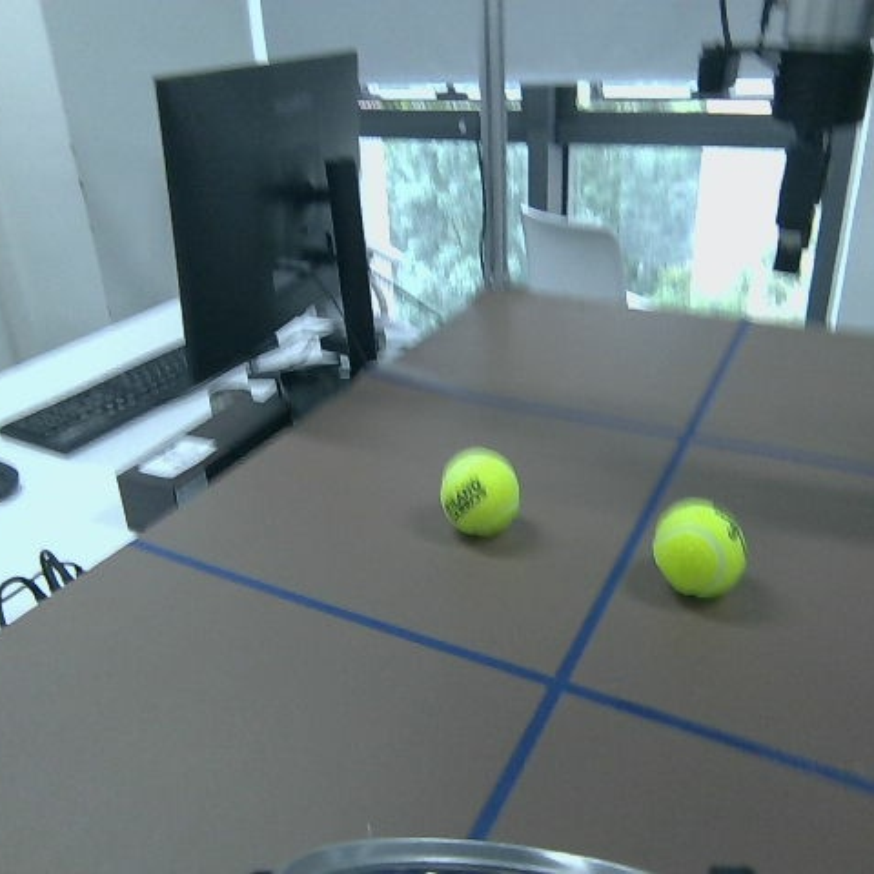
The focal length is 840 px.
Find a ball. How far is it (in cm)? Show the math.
Pixel: (481, 483)
Endpoints: (480, 447), (480, 536)
Span in the image = 536 - 447 = 89 px
Real span ≈ 7.7 cm
Distance from the camera = focal length × real span / span in the image = 840 × 7.7 / 89 = 72.7 cm
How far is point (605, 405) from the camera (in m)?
0.958
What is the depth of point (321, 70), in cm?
112.4
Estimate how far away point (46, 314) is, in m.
2.349
